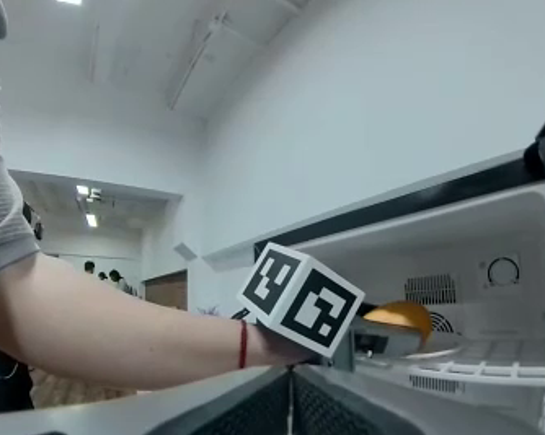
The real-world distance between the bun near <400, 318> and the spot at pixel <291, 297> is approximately 16.7 centimetres.
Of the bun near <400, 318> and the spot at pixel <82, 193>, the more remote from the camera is the spot at pixel <82, 193>.
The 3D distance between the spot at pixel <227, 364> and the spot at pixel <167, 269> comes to 364.0 centimetres.
